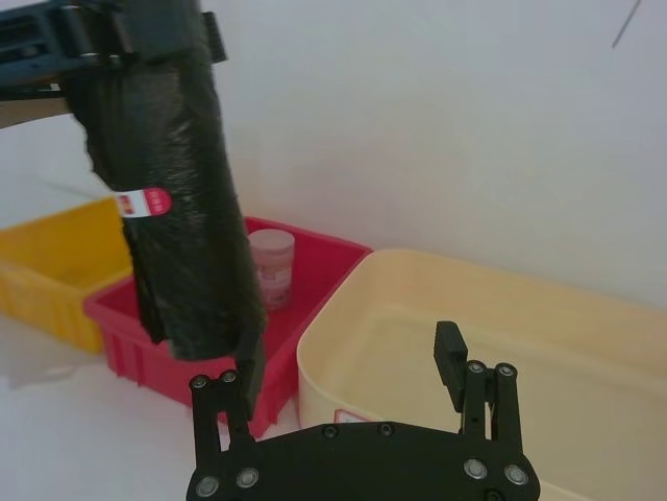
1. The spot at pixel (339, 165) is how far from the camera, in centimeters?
51.1 cm
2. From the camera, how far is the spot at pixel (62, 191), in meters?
0.714 m
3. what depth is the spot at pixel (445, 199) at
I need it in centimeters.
47.9 cm
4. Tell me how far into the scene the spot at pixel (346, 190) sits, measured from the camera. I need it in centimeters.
52.0 cm
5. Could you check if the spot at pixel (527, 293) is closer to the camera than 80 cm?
yes
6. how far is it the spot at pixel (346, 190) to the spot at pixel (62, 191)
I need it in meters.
0.532 m
